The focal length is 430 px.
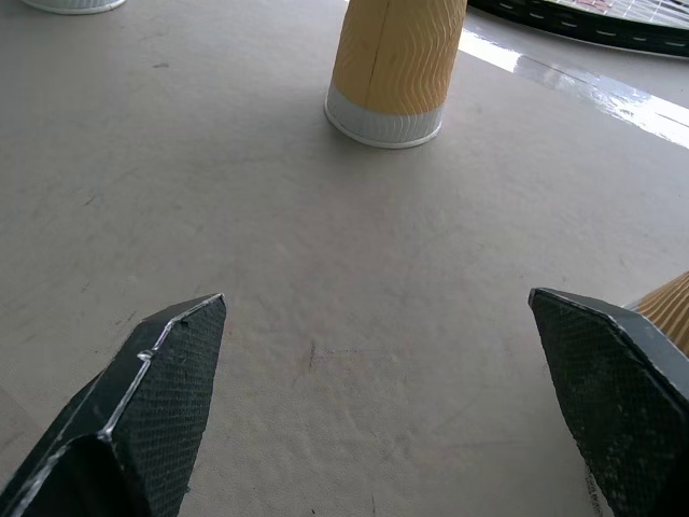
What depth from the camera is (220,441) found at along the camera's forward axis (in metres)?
0.125

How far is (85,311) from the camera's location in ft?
0.484

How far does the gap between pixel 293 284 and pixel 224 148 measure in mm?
90

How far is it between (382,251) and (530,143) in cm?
14.0

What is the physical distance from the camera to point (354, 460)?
12.6 cm

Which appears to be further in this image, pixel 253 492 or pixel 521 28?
pixel 521 28

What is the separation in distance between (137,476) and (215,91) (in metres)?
0.227

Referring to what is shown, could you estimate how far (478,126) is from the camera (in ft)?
0.850

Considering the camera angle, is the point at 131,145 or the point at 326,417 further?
the point at 131,145

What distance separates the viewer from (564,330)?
0.087 metres

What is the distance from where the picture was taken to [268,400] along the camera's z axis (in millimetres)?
135

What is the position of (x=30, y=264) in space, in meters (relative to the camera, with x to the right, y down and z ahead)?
(-0.118, 0.002, 0.157)

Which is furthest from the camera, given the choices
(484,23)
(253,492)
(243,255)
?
(484,23)

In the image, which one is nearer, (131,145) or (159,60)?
(131,145)

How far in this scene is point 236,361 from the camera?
0.142 m

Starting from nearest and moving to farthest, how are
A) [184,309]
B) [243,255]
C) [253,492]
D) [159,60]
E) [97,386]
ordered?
1. [97,386]
2. [184,309]
3. [253,492]
4. [243,255]
5. [159,60]

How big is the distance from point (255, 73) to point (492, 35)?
215 millimetres

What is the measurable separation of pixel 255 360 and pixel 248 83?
0.178m

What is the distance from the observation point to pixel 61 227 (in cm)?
17.0

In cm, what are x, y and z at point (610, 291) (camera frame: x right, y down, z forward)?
(11.8, 1.4, 18.4)

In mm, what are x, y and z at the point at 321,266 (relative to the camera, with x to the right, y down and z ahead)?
(-8, 3, 172)

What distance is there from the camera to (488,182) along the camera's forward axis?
22.3 cm

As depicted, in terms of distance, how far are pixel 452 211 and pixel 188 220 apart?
0.121 m
